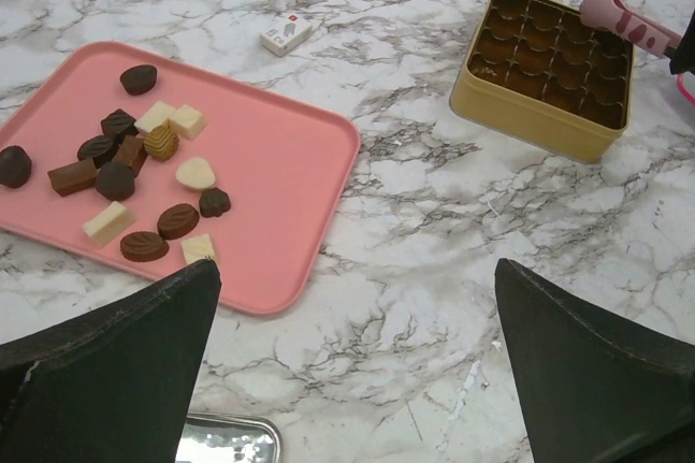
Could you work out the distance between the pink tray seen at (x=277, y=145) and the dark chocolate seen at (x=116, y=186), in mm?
A straight line from the pink tray seen at (x=277, y=145) to the dark chocolate seen at (x=116, y=186) would be 147 mm long.
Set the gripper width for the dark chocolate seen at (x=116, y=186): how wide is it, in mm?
The breadth of the dark chocolate seen at (x=116, y=186) is about 31 mm.
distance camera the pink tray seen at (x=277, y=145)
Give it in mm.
The distance from the camera to the pink tray seen at (x=277, y=145) is 462 mm.
